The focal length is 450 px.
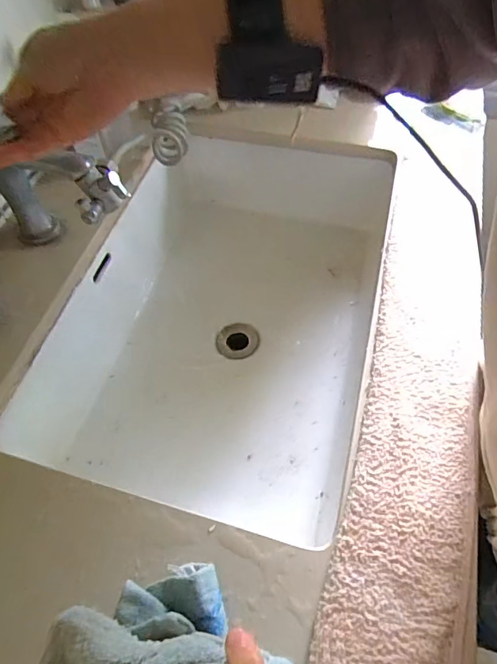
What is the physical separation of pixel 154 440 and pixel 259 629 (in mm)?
270

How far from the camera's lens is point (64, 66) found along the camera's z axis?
31.9 centimetres

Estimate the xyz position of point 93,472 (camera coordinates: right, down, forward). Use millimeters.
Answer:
(-182, 165, 515)

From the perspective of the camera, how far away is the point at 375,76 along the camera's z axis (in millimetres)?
319

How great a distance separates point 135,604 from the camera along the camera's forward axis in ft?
0.966

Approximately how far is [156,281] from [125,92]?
0.327m

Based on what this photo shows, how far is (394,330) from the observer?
1.465ft

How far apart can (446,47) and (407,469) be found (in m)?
0.300

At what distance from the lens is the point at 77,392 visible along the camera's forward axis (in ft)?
1.816

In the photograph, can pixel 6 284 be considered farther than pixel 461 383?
Yes

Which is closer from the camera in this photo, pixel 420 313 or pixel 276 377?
pixel 420 313

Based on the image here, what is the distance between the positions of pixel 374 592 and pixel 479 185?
535mm

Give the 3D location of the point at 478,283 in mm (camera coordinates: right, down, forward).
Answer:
(237, -50, 474)

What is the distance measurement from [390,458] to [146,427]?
30.4cm

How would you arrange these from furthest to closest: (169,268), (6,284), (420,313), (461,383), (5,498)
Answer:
(169,268), (6,284), (420,313), (461,383), (5,498)

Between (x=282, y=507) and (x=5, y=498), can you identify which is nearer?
(x=5, y=498)

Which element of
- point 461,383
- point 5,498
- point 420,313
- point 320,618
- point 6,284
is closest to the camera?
point 320,618

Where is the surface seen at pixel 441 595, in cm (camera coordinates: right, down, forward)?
(13.7, 18.8, 32.2)

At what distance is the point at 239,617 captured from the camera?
321mm

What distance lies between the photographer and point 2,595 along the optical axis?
337 mm

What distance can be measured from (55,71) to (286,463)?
43.7 cm

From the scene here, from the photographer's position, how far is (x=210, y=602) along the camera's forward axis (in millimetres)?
304

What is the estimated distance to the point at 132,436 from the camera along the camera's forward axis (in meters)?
0.541
